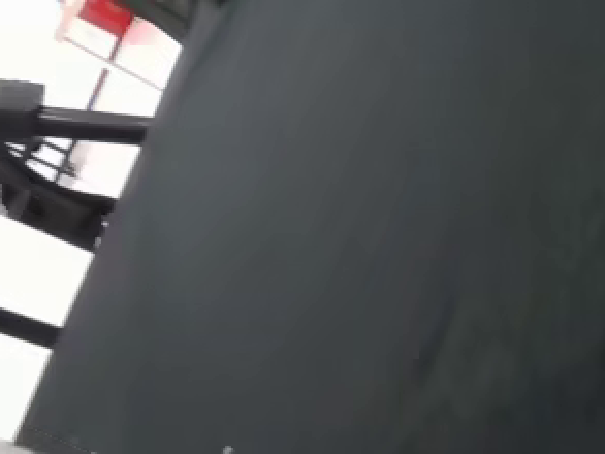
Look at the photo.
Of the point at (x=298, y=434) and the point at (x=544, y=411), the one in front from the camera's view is the point at (x=544, y=411).
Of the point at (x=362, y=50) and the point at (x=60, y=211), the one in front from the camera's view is the point at (x=362, y=50).
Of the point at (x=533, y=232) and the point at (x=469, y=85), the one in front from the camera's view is the point at (x=533, y=232).
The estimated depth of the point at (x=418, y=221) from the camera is 24.2 cm.
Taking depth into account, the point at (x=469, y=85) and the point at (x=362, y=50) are 10.2 cm apart.
